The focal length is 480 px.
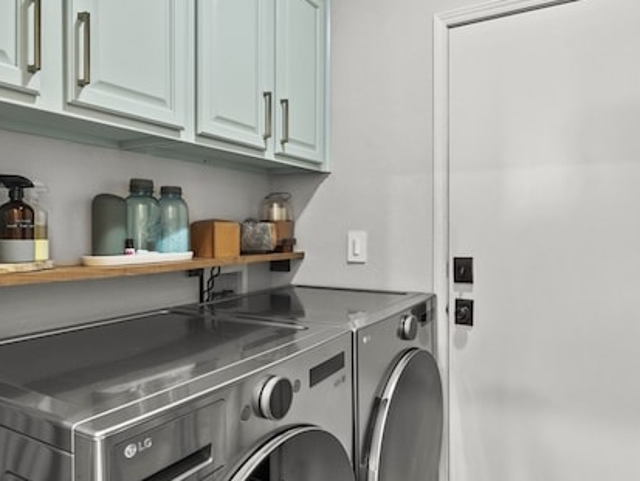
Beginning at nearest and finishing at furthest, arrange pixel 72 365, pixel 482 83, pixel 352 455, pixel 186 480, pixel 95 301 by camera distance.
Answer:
pixel 186 480, pixel 72 365, pixel 352 455, pixel 95 301, pixel 482 83

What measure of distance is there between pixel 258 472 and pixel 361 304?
2.77ft

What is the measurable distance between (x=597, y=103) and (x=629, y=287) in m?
0.62

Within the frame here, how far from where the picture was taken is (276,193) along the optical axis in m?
2.19

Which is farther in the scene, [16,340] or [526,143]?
[526,143]

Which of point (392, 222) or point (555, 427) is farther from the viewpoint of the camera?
point (392, 222)

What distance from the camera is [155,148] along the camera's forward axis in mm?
1531

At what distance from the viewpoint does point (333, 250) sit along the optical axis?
2.08 meters

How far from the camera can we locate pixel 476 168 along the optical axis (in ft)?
5.78

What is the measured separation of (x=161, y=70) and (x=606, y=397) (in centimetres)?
169

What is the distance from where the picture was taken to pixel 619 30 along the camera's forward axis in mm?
1506

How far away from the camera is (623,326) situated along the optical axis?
1.50 meters

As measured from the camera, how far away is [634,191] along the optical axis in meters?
1.48

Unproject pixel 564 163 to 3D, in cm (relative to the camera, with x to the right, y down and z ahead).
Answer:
(85, -26, 159)

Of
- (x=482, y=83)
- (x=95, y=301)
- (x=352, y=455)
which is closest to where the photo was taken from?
(x=352, y=455)

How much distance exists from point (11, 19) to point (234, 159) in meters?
0.89

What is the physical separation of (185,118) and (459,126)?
1011mm

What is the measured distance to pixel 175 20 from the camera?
1.32m

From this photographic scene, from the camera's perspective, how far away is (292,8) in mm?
1809

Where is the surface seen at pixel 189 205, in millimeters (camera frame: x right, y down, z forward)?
(-470, -127, 1779)

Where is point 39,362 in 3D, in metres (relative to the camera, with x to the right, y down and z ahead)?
(-0.57, 0.25, 1.01)

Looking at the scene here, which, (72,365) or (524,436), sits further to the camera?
(524,436)

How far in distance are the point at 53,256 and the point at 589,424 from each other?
175cm
